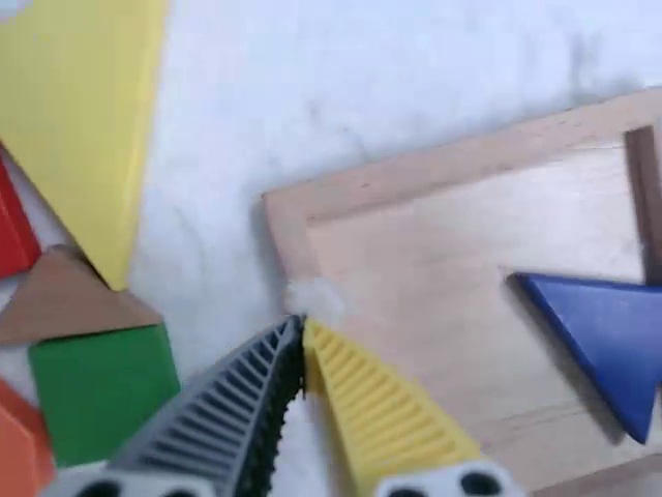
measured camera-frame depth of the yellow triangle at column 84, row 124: 5 in
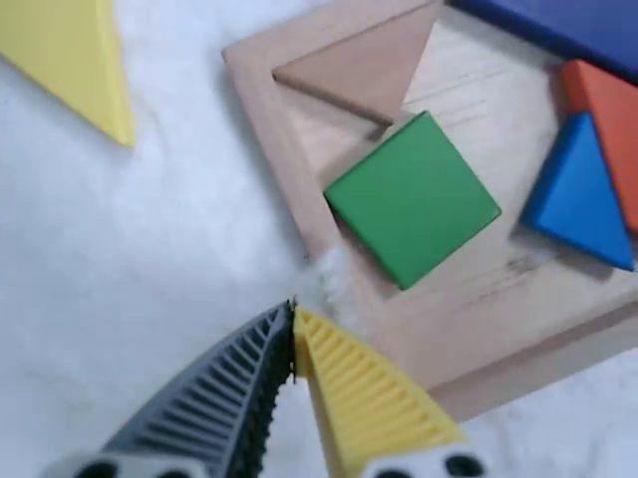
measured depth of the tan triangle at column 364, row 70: 5 in
